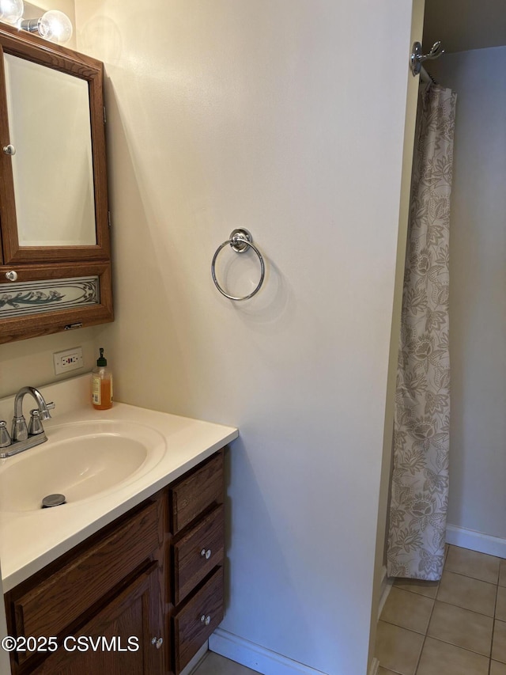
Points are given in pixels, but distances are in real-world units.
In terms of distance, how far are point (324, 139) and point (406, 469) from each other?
1384mm

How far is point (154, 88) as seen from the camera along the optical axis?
1479 millimetres

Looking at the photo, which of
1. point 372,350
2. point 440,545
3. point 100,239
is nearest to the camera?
point 372,350

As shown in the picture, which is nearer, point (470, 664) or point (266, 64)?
point (266, 64)

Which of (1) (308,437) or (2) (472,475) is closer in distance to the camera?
(1) (308,437)

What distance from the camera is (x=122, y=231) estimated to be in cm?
163

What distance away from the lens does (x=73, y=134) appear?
4.77ft

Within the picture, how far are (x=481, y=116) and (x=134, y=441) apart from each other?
1854mm

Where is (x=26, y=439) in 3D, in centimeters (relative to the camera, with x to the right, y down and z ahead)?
(-63, 29, 137)

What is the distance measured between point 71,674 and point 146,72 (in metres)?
1.58

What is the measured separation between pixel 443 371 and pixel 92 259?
1.40 meters

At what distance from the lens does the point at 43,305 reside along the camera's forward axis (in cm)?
143

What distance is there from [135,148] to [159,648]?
1.46 m

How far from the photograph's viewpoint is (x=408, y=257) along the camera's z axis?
1933 mm

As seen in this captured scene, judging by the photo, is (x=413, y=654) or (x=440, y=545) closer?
(x=413, y=654)

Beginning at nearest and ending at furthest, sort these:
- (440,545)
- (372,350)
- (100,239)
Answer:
(372,350), (100,239), (440,545)

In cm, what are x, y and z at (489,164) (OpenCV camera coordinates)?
(97, -71, 202)

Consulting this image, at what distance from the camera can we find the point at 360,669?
1484mm

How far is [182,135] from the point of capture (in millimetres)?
1464

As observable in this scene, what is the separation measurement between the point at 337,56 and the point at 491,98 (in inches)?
42.5

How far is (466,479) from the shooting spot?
2.27 metres

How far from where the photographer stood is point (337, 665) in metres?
1.52

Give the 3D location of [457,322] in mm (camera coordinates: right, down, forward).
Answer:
(909, -67, 2182)
